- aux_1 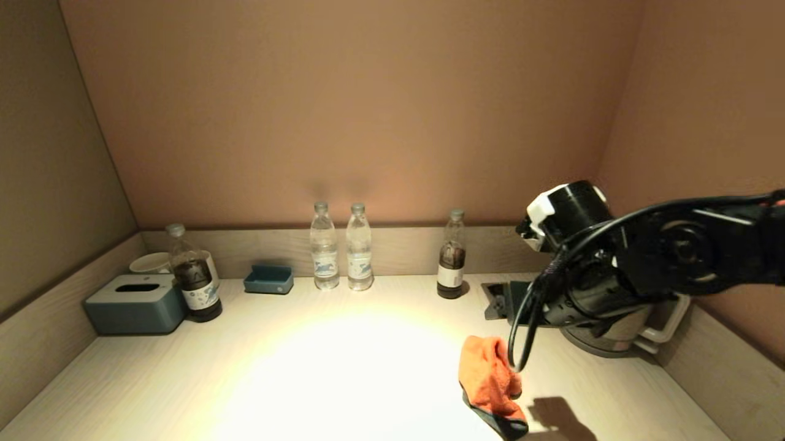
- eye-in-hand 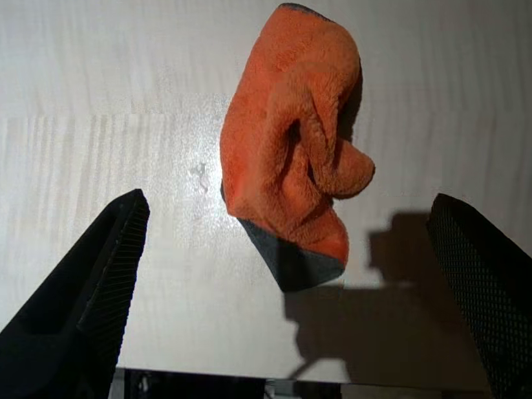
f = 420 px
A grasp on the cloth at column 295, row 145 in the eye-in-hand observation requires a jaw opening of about eleven centimetres.
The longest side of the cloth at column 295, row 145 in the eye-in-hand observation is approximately seventeen centimetres.
